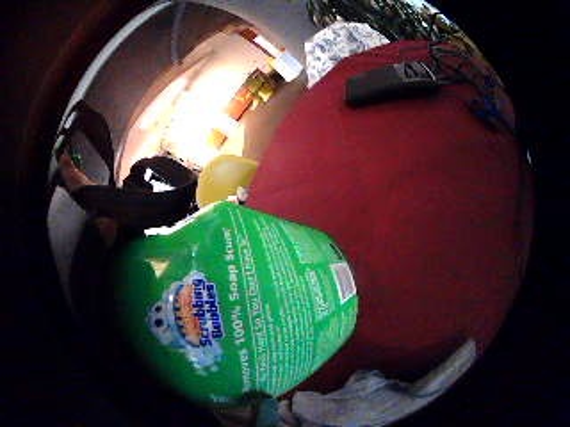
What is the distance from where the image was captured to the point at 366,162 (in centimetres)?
14.7

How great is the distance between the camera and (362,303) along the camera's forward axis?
99 mm

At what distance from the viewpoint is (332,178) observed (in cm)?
18.2
